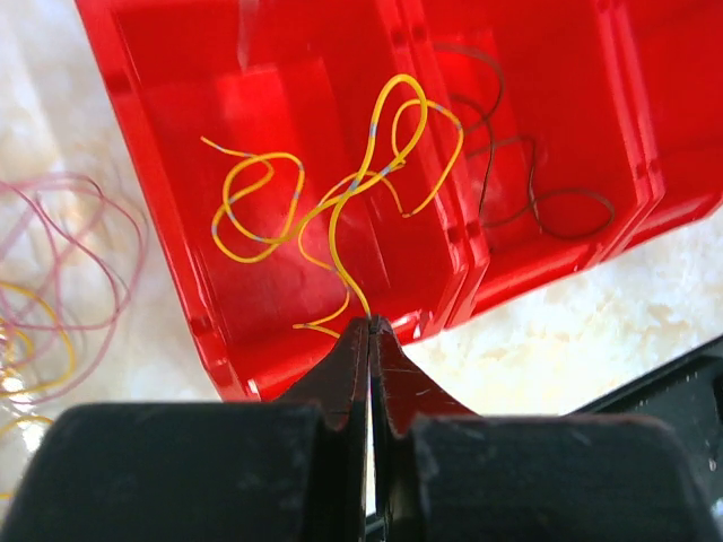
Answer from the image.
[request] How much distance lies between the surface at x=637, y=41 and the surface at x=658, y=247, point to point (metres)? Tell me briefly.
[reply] About 0.158 m, straight-line.
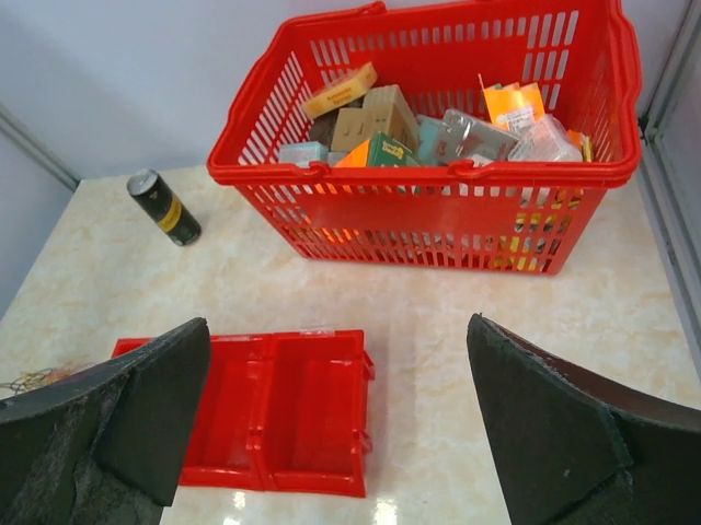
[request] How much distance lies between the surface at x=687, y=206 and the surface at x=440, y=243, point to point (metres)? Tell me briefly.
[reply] About 0.345 m, straight-line.
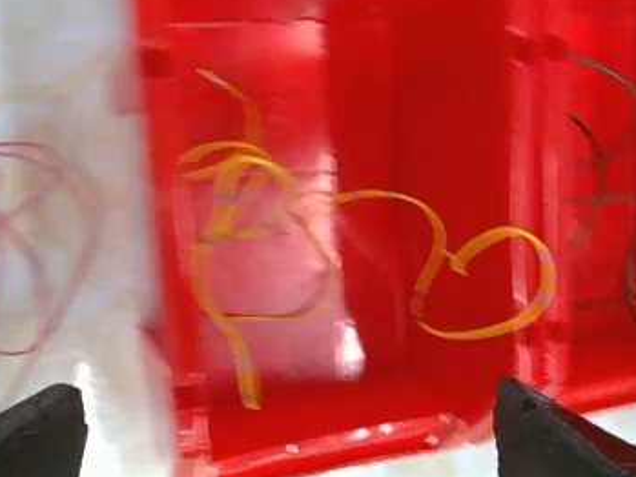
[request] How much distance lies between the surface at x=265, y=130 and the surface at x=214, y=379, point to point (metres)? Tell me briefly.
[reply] About 0.098 m, straight-line.
